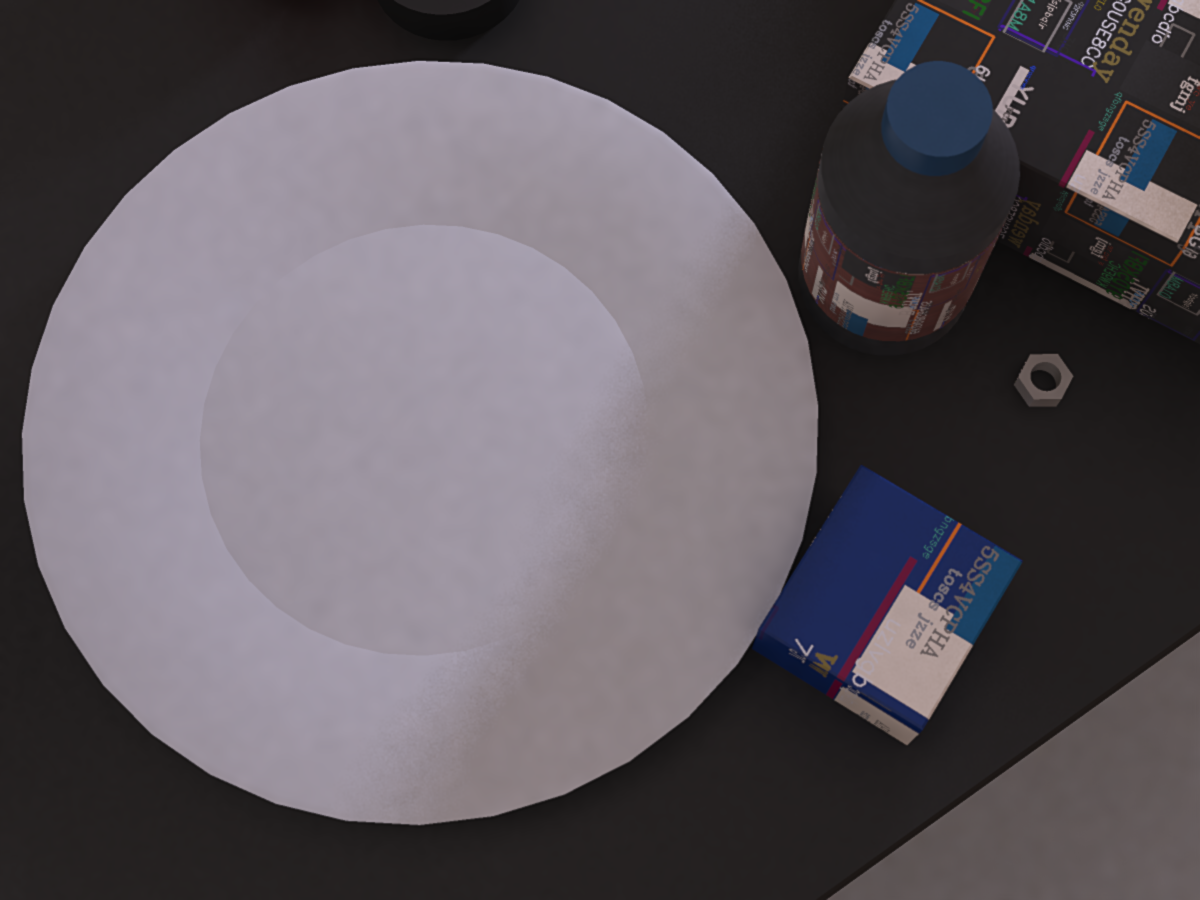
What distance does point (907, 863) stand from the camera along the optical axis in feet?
4.029

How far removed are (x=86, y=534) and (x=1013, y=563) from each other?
301mm

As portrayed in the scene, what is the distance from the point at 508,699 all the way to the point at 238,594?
0.320 ft

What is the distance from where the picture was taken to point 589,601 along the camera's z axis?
0.619 m

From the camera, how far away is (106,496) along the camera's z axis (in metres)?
0.625

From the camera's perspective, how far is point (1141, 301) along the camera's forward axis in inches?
25.18

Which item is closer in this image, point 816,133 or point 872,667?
point 872,667

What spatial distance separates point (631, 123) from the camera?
653mm

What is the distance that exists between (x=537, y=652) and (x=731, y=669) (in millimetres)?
64

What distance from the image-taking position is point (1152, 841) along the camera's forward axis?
4.031 feet

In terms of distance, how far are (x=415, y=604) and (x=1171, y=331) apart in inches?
10.85

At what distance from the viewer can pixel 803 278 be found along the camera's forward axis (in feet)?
2.107

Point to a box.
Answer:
[885,605]

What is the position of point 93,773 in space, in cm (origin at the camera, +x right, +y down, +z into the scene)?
(-16.5, 10.6, 61.2)

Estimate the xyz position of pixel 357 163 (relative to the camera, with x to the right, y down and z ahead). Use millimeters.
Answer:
(-85, -101, 659)

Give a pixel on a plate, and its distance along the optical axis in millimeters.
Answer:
(420,442), 637 millimeters

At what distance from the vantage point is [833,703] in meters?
0.613

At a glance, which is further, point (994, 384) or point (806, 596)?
point (994, 384)

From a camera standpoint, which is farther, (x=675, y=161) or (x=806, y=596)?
(x=675, y=161)
